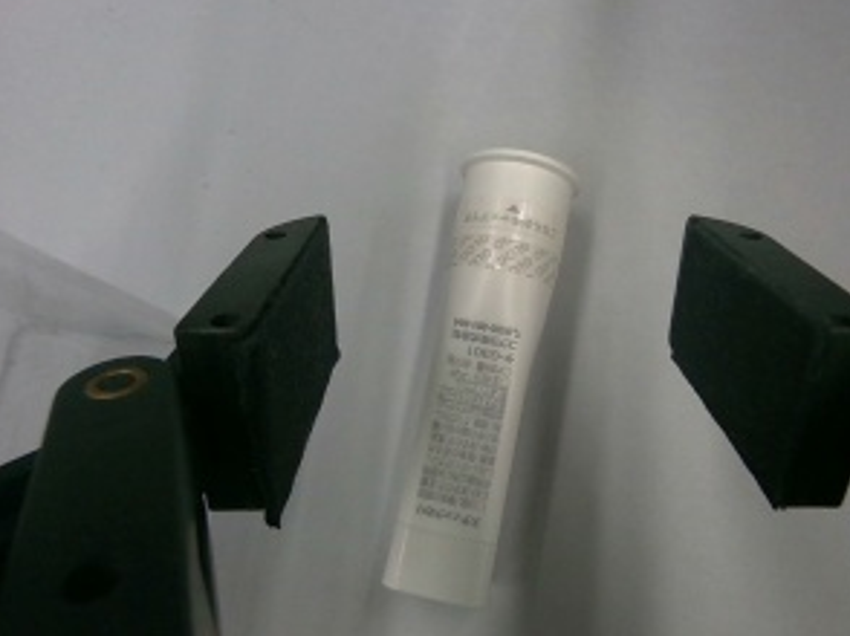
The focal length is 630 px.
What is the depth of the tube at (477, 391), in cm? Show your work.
Real size ≈ 8.8 cm
Endpoints: (437, 598), (525, 150)
Apparent size = √((525 - 437)² + (598 - 150)²) = 457 px
Distance from the camera = focal length × real size / apparent size = 630 × 8.8 / 457 = 12.1 cm
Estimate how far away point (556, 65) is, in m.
0.16
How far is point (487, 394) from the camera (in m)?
0.12
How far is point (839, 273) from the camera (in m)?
0.14
